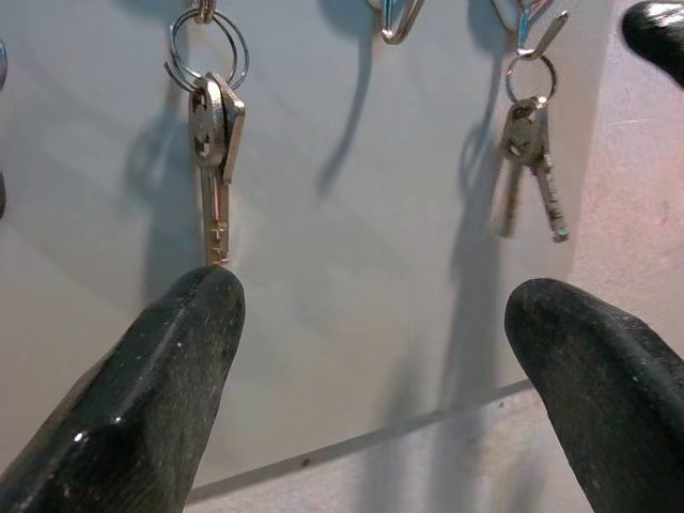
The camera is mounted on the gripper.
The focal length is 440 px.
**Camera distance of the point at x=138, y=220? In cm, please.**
13.5 cm

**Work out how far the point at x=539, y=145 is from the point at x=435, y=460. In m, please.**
0.168 m

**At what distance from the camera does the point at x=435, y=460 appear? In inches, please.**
9.2 in

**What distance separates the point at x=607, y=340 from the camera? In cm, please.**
6.9 cm

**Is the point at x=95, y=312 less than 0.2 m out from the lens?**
yes

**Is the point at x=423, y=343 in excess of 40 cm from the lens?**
no

